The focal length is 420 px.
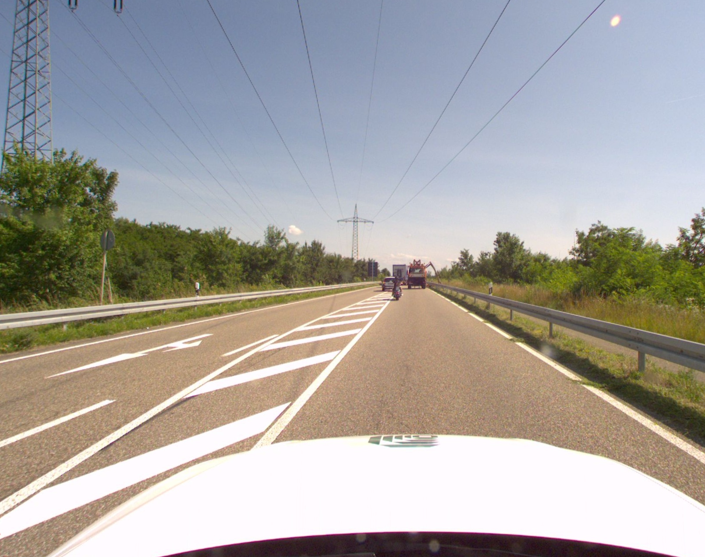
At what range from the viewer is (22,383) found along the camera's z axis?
22.5ft

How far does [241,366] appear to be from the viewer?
7.65m

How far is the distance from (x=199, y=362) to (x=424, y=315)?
10153 millimetres

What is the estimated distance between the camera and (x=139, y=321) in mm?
13783

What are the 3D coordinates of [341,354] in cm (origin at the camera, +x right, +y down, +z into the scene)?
(-17, 148, 847)

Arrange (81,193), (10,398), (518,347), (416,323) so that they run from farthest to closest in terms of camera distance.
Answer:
(81,193) → (416,323) → (518,347) → (10,398)

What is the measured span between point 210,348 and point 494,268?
4716cm

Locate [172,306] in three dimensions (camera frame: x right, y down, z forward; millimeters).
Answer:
(-6146, 950, 15545)

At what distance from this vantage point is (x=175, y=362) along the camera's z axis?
8.06 meters

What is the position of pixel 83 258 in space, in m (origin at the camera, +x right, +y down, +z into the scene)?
(-9.41, -0.70, 16.20)

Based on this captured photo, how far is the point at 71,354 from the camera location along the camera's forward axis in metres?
9.29

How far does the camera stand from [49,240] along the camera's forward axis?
51.7ft

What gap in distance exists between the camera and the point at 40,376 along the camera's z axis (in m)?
7.21

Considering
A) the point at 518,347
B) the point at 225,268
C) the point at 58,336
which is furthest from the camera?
the point at 225,268

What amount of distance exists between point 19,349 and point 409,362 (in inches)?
321

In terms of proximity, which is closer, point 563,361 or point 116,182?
point 563,361

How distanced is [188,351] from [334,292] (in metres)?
30.3

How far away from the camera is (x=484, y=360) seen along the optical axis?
7420mm

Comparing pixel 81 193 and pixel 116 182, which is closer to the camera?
pixel 81 193

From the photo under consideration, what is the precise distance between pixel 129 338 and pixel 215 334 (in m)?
1.99

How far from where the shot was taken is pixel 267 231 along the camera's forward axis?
39539mm

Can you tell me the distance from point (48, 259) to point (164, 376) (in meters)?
11.5

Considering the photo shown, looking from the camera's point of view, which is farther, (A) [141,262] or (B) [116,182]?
(A) [141,262]
